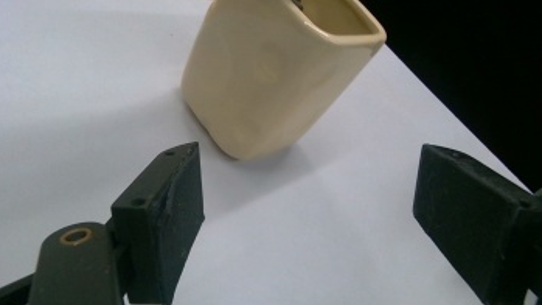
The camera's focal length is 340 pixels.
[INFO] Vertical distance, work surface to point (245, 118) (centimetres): 4
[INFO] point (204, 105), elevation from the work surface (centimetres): 2
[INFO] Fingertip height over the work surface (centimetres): 10
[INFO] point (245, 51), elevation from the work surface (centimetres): 8
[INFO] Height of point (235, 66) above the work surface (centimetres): 6
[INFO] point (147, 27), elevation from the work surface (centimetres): 0
